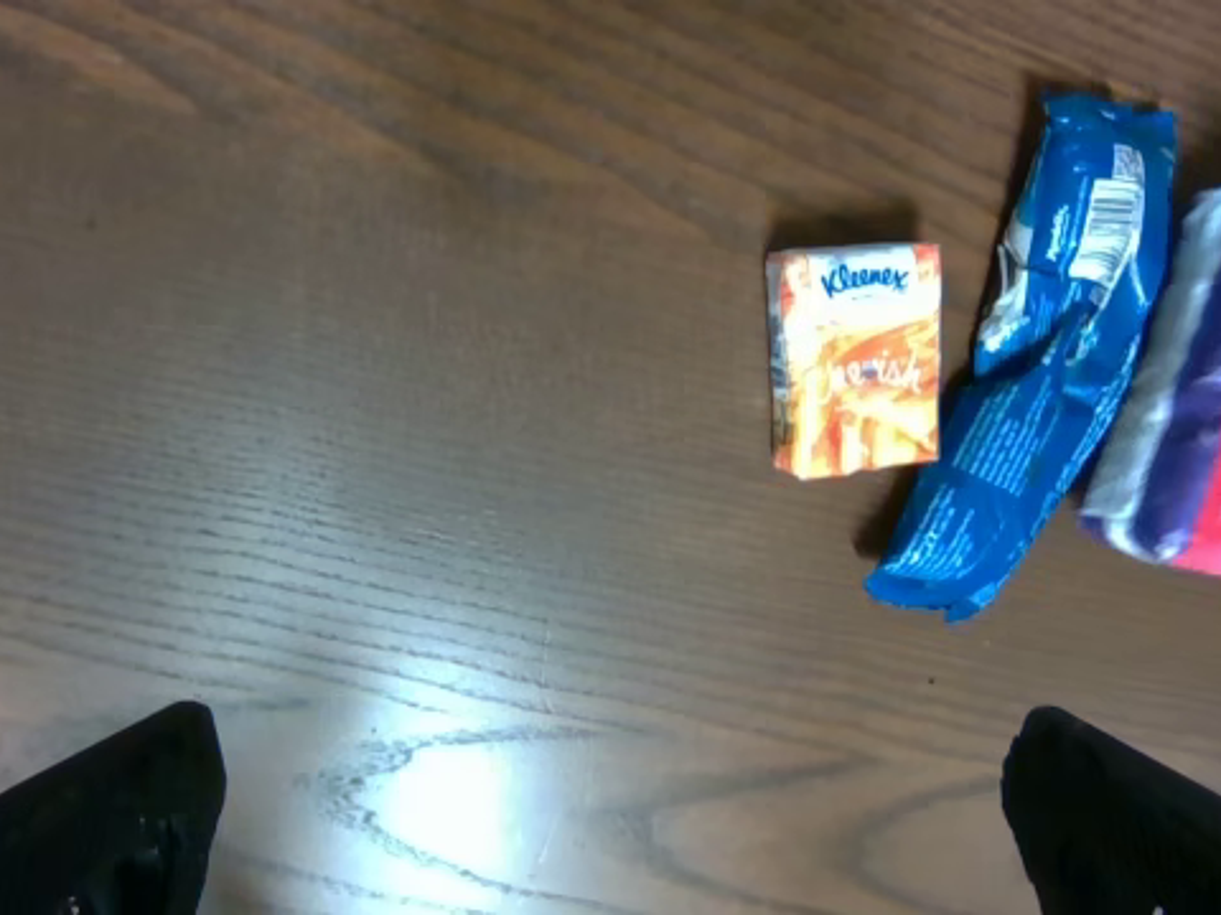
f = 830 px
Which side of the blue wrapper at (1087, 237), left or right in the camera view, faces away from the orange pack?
right
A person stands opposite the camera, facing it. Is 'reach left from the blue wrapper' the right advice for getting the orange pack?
no
